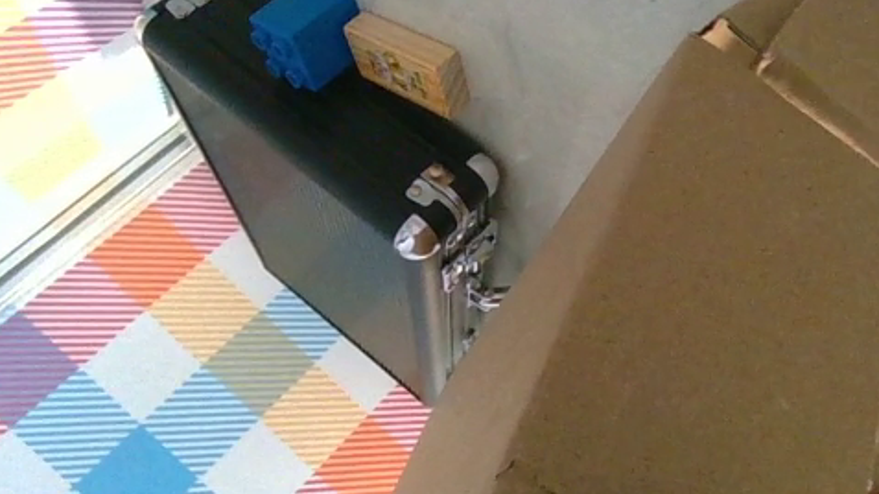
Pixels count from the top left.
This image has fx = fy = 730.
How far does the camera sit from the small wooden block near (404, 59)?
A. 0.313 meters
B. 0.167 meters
A.
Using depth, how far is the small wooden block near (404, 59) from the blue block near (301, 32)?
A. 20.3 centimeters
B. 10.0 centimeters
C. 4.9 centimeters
C.
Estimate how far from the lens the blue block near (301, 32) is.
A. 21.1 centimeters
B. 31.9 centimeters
B.
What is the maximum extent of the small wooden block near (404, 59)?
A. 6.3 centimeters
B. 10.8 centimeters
A.
